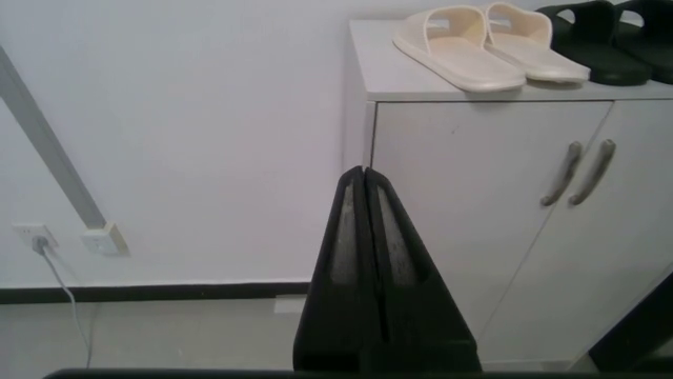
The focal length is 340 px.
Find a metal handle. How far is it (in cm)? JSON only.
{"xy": [608, 146], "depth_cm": 32.9}
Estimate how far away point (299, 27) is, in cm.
48.4
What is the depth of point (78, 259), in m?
0.760
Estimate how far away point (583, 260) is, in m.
0.456
